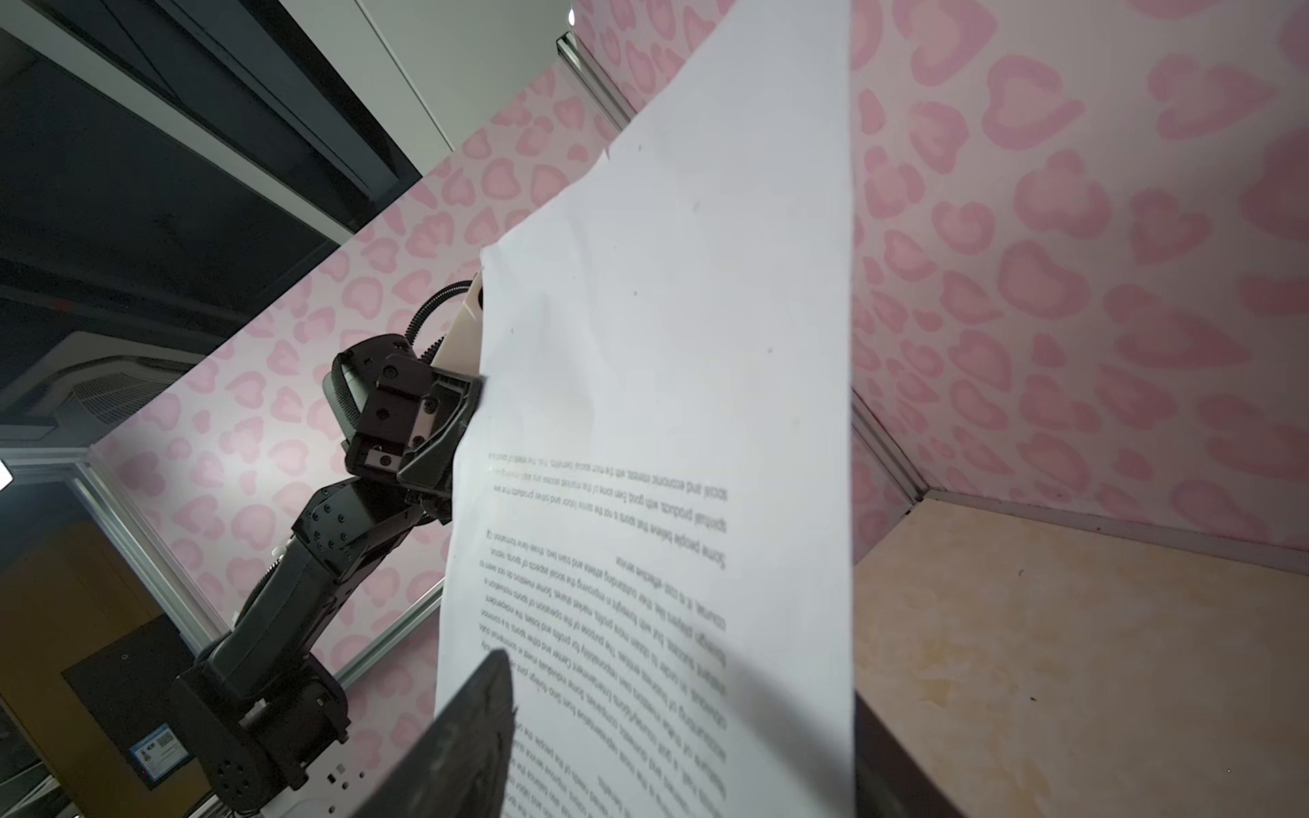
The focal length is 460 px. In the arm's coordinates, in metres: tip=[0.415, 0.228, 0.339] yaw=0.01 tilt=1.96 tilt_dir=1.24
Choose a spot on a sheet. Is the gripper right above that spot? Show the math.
Sheet: at (673, 425)
Spot straight below the gripper: below the picture
Error right in the picture ≈ 0.036 m
Error up in the picture ≈ 0.013 m
Picture right, in the arm's axes = (cos(yaw), sin(yaw)) = (cos(0.01), sin(0.01)) = (1.000, 0.010)
Picture up, in the arm's axes = (-sin(yaw), cos(yaw)) = (-0.010, 1.000)
Move = error right * picture right + error up * picture up = 0.036 * (1.000, 0.010) + 0.013 * (-0.010, 1.000) = (0.036, 0.013) m
New position = tip + move = (0.415, 0.228) + (0.036, 0.013) = (0.451, 0.241) m
Length of the move = sqrt(0.036^2 + 0.013^2) = 0.038 m
Lined up (within 0.02 m)? 0.038 >= 0.02, so no
